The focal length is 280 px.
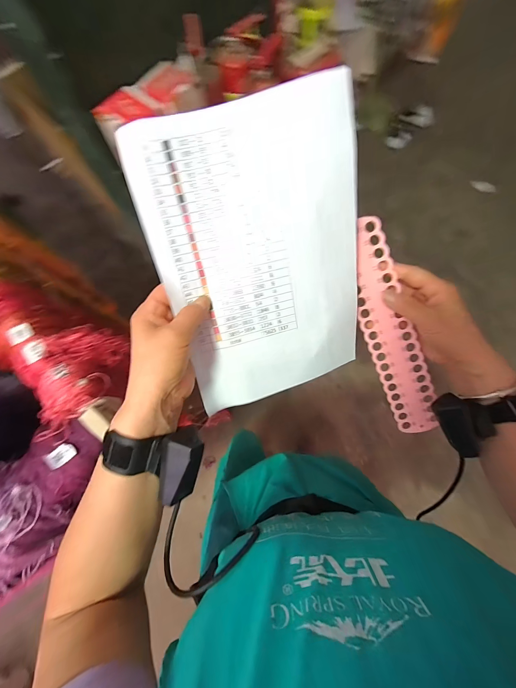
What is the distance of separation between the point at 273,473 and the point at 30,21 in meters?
1.15

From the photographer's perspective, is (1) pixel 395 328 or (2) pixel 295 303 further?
(1) pixel 395 328

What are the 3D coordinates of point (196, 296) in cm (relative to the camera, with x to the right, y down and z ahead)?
(-6.6, -5.1, 29.4)

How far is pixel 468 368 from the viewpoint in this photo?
30.8 centimetres

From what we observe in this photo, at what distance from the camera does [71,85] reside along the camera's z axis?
30.70 inches

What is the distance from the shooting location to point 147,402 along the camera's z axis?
24.8cm

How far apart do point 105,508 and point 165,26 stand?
130.3cm

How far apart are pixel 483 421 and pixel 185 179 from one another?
0.40 m

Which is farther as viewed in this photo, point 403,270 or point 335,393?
point 335,393

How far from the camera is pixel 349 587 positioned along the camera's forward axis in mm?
203

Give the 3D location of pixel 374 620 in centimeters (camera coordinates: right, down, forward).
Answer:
(7.6, 18.0, 18.0)

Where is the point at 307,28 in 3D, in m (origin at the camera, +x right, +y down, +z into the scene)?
(0.195, -1.237, 1.084)

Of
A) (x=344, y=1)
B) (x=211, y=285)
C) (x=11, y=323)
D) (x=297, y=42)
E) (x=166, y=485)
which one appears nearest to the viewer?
(x=166, y=485)

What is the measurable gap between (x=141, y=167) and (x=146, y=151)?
0.01 meters

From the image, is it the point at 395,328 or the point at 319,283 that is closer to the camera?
the point at 319,283

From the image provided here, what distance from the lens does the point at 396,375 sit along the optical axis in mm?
372

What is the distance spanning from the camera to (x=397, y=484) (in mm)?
1326

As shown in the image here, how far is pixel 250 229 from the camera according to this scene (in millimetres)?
275

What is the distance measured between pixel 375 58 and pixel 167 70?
1.67m

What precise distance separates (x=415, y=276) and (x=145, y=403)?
326mm

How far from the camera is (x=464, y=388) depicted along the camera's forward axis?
33.4cm

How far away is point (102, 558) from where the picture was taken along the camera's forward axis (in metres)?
0.25

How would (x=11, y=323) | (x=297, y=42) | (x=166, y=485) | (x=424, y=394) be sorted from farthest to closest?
(x=297, y=42)
(x=11, y=323)
(x=424, y=394)
(x=166, y=485)
